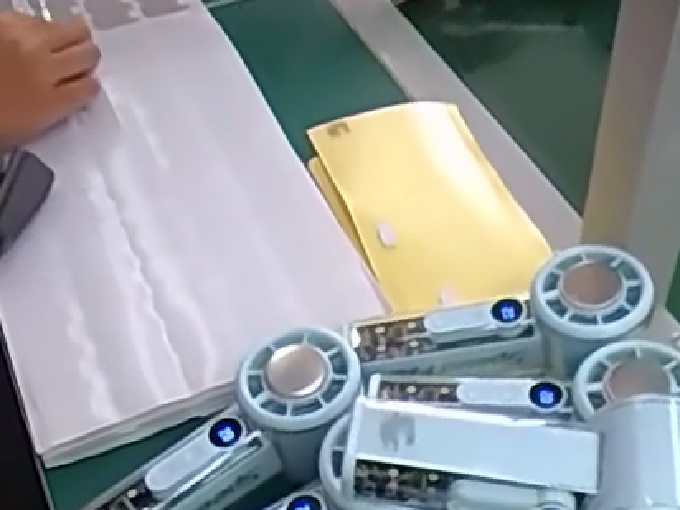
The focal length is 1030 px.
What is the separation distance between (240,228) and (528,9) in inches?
14.71

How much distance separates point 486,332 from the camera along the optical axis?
0.506 m

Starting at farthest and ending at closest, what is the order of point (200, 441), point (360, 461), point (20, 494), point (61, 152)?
point (61, 152)
point (20, 494)
point (200, 441)
point (360, 461)

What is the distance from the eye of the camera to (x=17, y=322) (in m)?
0.568

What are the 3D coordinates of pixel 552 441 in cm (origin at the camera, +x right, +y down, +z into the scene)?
(8.6, 7.6, 41.3)

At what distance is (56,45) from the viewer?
66.6 cm

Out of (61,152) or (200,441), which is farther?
(61,152)

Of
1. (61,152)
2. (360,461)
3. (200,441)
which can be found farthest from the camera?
(61,152)

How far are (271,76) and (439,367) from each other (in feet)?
1.201

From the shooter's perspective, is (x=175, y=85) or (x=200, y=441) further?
(x=175, y=85)

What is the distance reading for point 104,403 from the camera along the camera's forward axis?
52.8cm

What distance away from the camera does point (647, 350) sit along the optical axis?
0.470m

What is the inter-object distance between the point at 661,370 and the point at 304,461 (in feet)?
0.551

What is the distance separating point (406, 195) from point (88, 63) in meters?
0.229

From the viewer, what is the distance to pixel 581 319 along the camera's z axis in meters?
0.486

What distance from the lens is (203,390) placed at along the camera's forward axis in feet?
1.732

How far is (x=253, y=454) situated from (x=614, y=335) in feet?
0.580

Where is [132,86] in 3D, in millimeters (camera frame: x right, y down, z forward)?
(-140, -113, 719)

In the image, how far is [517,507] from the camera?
1.299 ft

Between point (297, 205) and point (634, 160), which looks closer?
point (634, 160)

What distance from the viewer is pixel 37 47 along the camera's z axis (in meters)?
0.660

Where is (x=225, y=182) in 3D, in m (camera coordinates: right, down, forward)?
(-0.069, -0.043, 0.638)

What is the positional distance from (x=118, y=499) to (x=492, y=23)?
55.7cm
